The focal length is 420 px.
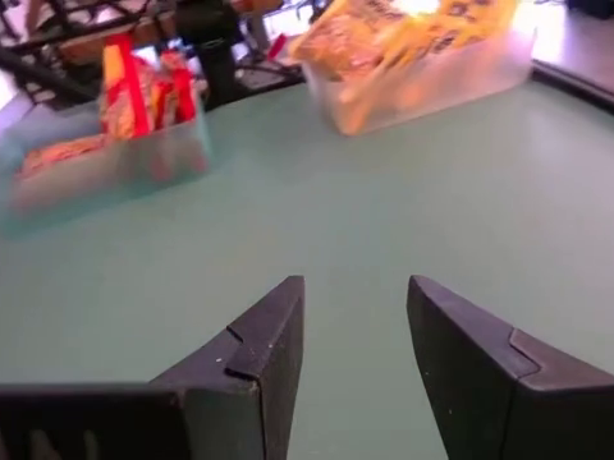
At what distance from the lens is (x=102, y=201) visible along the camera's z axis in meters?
0.474

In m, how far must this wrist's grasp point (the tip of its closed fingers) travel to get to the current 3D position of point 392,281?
0.199

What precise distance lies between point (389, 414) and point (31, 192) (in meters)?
0.434

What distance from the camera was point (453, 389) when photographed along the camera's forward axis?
80 mm

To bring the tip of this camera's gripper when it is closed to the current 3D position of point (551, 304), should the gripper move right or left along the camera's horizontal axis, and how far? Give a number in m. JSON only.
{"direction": "right", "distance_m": 0.138}

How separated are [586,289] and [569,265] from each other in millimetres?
23

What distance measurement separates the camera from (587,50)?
247.7cm

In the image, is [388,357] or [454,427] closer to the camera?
[454,427]

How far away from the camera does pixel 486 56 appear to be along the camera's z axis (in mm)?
470

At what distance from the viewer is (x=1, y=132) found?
0.601 meters

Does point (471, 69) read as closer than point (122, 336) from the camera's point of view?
No

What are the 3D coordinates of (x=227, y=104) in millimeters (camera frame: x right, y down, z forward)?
(-128, -204, 676)

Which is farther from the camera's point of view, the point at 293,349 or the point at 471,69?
the point at 471,69

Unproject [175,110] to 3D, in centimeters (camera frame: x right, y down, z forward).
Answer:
(-15.1, -13.8, 48.6)

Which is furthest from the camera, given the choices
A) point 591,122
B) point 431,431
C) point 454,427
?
point 591,122

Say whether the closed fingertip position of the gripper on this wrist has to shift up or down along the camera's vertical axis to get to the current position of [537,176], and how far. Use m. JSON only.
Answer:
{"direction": "up", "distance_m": 0.065}

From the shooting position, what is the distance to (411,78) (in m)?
0.463

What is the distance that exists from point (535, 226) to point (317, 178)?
218 millimetres

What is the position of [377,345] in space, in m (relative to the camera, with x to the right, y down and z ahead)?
(0.045, 0.073, 0.261)

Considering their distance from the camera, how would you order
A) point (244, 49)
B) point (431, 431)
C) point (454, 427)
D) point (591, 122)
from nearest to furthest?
point (454, 427) < point (431, 431) < point (591, 122) < point (244, 49)

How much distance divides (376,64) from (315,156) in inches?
4.75

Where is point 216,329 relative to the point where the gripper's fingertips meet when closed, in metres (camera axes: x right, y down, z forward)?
(-0.081, 0.054, 0.195)

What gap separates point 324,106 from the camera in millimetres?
545

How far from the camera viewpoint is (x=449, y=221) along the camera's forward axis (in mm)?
337

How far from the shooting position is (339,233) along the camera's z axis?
36.1 centimetres

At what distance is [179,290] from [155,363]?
69 mm

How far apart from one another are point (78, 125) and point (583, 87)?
64.7 centimetres
